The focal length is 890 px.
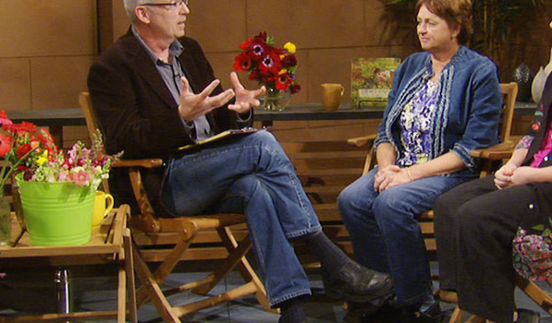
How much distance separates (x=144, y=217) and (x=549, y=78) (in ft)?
5.52

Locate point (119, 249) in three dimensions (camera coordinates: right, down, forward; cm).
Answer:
(-55, 31, 314)

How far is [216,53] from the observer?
17.7 feet

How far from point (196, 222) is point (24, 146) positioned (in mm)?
706

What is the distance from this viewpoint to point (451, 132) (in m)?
3.75

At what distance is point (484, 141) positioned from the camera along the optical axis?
145 inches

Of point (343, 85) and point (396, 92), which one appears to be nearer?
point (396, 92)

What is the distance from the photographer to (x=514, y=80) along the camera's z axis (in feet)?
15.5

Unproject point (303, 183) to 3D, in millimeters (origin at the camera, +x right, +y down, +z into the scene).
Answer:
(144, 113, 4610)

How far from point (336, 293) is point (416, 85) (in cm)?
99

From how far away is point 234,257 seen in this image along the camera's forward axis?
383 cm

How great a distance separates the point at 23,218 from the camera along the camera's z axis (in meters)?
3.28

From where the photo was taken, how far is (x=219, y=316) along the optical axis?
153 inches

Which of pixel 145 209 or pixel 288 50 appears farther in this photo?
pixel 288 50

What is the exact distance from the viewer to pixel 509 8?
5265 millimetres

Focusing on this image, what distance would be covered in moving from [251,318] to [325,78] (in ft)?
7.17

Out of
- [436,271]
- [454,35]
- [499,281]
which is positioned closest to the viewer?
[499,281]

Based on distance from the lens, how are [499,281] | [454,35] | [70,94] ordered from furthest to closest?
1. [70,94]
2. [454,35]
3. [499,281]

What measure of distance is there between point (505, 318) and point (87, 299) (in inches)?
77.6

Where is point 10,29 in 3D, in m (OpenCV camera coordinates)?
(-1.53, -0.77, 5.17)

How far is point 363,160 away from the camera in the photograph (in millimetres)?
4633

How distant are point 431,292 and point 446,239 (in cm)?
36
